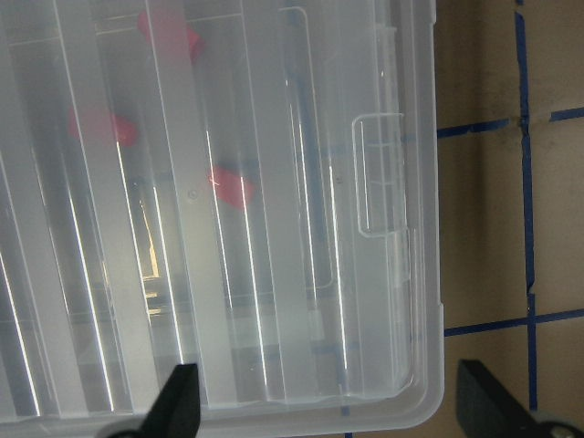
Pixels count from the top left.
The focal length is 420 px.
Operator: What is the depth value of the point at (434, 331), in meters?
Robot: 0.310 m
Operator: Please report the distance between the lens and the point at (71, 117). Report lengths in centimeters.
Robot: 32.0 cm
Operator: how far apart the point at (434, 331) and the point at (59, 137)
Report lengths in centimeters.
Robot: 31.8 cm
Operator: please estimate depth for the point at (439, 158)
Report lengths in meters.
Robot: 0.468 m
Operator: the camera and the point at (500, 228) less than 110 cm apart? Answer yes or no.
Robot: yes
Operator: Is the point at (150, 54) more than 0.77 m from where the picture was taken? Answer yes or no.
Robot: no
